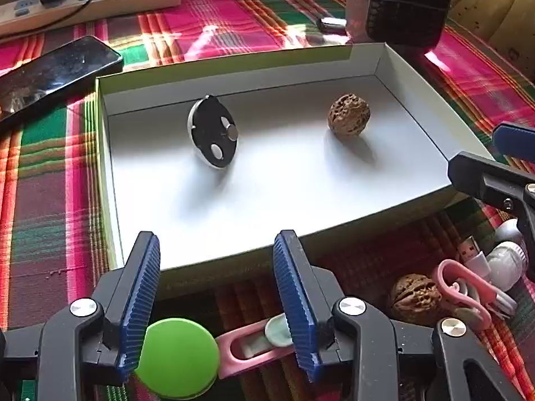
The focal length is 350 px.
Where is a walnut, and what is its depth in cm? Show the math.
Position in the image: (349, 115)
Opposite edges: (349, 93), (349, 136)
Size in pixels = 136 − 93 = 43 px
Actual size ≈ 2.9 cm
Depth = focal length × actual size / size in pixels = 350 × 2.9 / 43 = 23.6 cm
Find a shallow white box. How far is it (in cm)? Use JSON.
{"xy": [301, 179], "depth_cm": 21.3}
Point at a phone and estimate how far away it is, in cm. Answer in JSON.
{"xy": [66, 72], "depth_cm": 27.5}
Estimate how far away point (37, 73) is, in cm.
27.6
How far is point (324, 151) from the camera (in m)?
0.229
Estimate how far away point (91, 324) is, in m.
0.071
